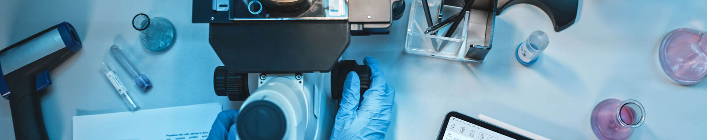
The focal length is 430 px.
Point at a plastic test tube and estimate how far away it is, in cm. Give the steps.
Pixel: (119, 86)
Endpoints: (102, 63), (136, 109)
Size in pixels = sqrt((136 - 102)**2 + (109 - 63)**2) = 57 px
True size ~ 8.5 cm
Depth = focal length * true size / size in pixels = 430 * 8.5 / 57 = 64.1 cm
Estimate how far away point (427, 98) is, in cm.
61.7
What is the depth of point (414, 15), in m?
0.610
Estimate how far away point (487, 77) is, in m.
0.617
